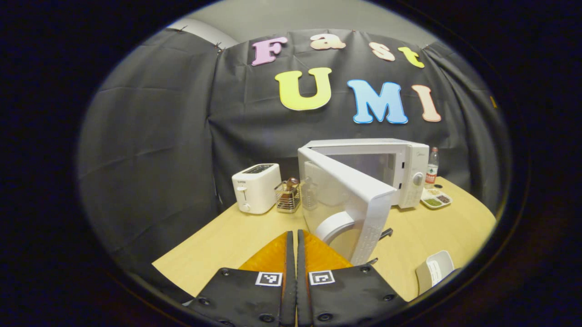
- What's the distance to the surface at (325, 111) from the camera position?
Options: 0.745m | 0.469m
- 0.745m
- How far is the surface at (280, 57) from me, looking through this camera?
Options: 0.507m | 0.727m
- 0.727m
- what is distance of the white microwave seen at (409, 163) to the camera
Options: 1.505m | 0.735m | 3.080m | 0.359m
- 0.359m
- Depth check: which is nearer the camera, the white toaster seen at (255, 187) or the surface at (190, 214)?
Options: the white toaster seen at (255, 187) | the surface at (190, 214)
- the white toaster seen at (255, 187)
- Which is closer to where the photo was taken from, the surface at (284, 113) or the surface at (245, 170)?
Options: the surface at (245, 170) | the surface at (284, 113)
- the surface at (245, 170)
- how far the white toaster seen at (255, 187) from the white microwave seen at (409, 163)
Options: 0.544m | 1.026m | 0.288m
- 0.544m
